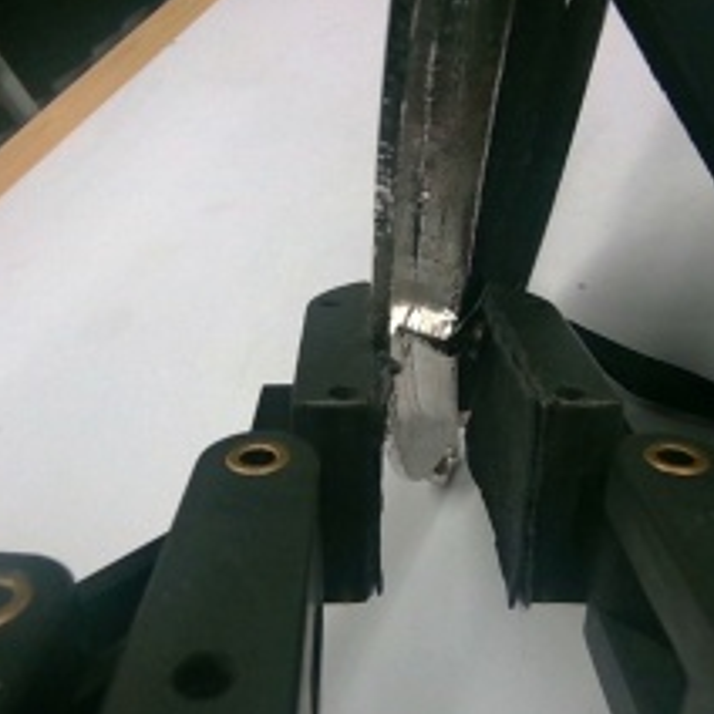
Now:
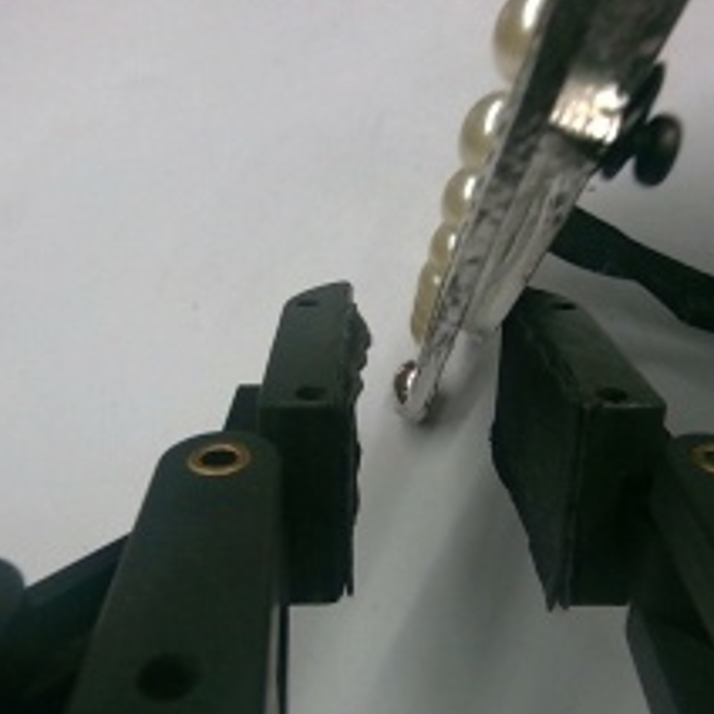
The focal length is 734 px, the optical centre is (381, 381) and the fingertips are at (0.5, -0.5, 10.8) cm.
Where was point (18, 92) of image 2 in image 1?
[117, 218]
